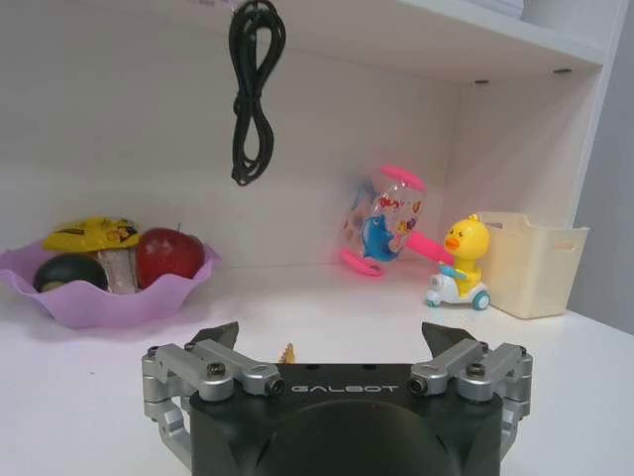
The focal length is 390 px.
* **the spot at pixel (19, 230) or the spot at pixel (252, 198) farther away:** The spot at pixel (252, 198).
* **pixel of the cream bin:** (535, 260)
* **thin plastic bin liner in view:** False.
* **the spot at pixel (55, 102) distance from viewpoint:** 45.1 centimeters.
